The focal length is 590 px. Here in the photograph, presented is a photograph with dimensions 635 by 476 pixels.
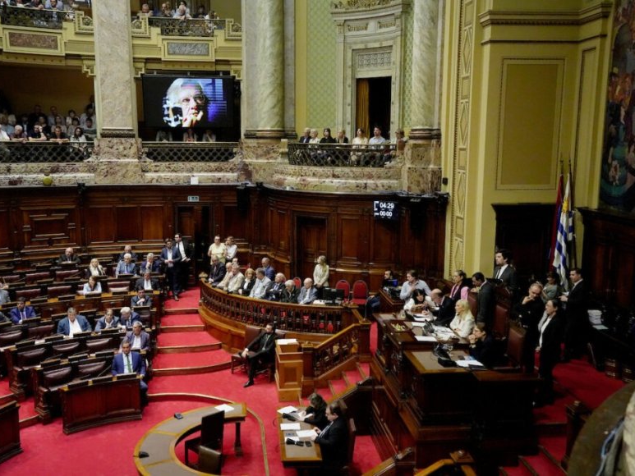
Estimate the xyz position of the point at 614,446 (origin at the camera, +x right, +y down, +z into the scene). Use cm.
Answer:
(67, 48, 134)

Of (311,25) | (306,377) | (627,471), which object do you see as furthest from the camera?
(311,25)

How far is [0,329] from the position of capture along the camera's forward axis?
34.3ft

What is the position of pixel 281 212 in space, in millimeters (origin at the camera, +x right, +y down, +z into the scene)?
(-932, -645, 15066)

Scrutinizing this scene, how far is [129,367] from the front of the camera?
957cm

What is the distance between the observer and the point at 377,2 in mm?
15126

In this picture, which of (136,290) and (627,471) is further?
(136,290)

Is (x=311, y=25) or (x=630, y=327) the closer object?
(x=630, y=327)

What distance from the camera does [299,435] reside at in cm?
740

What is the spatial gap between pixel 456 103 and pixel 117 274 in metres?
8.58

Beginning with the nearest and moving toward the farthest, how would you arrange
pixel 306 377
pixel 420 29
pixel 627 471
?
pixel 627 471 < pixel 306 377 < pixel 420 29

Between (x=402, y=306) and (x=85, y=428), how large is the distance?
18.2 feet

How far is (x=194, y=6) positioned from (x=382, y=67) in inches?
278

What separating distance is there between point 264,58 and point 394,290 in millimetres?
8082

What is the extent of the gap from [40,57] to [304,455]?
14.5 m

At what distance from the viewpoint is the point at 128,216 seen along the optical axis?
52.9ft

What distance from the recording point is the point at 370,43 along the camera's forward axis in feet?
50.8

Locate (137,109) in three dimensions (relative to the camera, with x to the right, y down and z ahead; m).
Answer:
(-5.90, -4.22, 19.12)

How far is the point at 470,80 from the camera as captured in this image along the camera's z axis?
35.0 ft

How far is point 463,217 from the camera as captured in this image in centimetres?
1105

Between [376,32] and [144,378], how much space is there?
10.4 m

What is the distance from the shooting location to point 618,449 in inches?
52.7

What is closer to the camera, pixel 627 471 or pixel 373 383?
pixel 627 471
